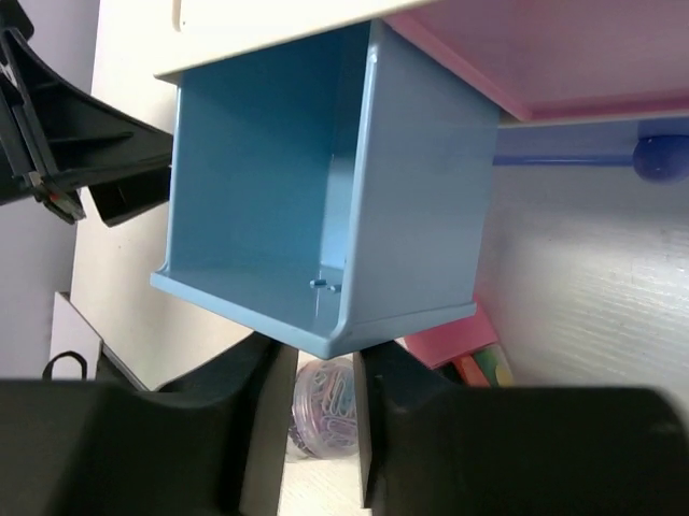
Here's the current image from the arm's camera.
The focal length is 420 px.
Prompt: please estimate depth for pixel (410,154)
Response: 97 millimetres

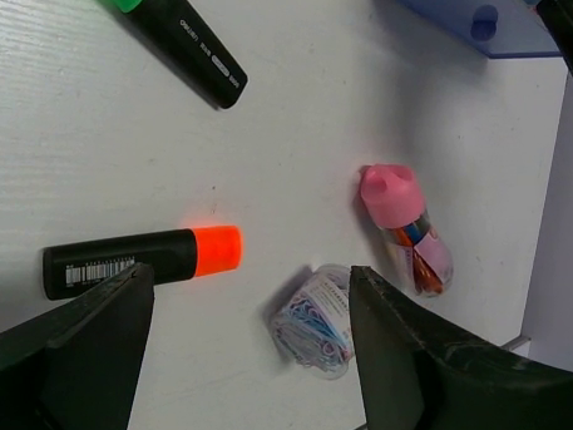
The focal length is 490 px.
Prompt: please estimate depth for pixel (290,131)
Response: 316 millimetres

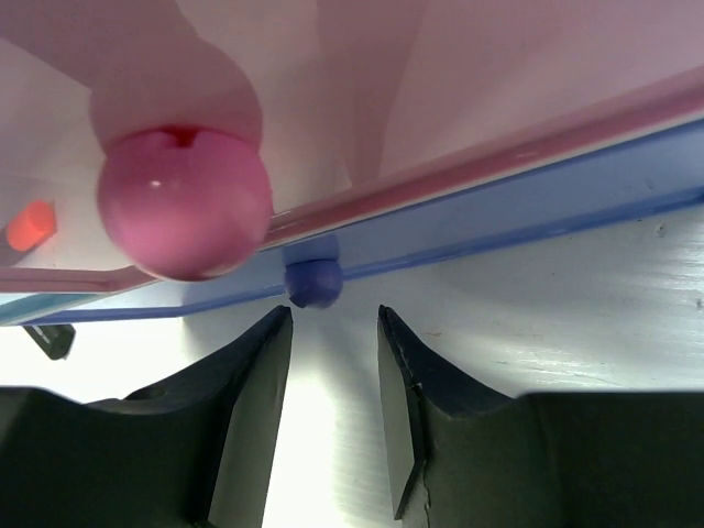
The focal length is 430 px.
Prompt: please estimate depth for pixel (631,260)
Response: 126 millimetres

